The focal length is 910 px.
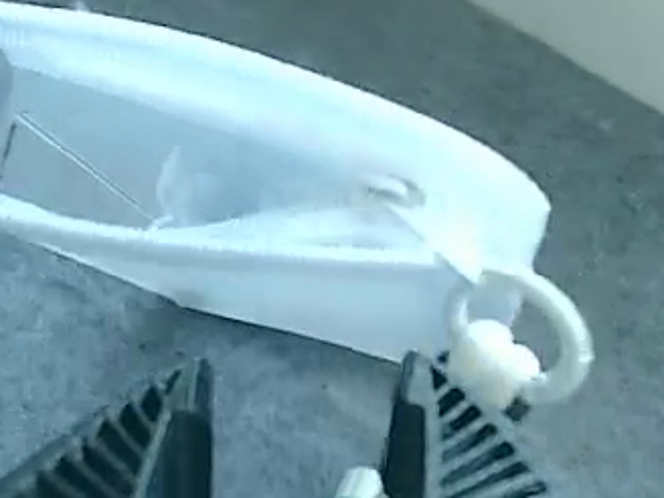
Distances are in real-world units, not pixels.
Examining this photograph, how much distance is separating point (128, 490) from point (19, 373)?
0.779ft

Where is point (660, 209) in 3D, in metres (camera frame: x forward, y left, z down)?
(0.427, -0.150, -0.018)

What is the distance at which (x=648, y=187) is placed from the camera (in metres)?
0.439

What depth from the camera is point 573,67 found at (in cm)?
51.1

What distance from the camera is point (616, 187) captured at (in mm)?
435

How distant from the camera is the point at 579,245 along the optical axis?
403mm

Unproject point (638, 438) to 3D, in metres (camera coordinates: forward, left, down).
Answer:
(0.337, -0.109, 0.067)

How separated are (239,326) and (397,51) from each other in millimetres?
216

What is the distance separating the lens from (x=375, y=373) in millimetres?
341

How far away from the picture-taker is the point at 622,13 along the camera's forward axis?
487mm

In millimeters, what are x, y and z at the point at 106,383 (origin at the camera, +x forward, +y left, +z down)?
(323, 80, 48)

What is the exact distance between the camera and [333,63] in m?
0.481

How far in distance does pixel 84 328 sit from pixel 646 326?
221 millimetres

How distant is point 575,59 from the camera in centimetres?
51.7

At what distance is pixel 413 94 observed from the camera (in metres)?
0.470

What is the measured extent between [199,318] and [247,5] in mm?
233
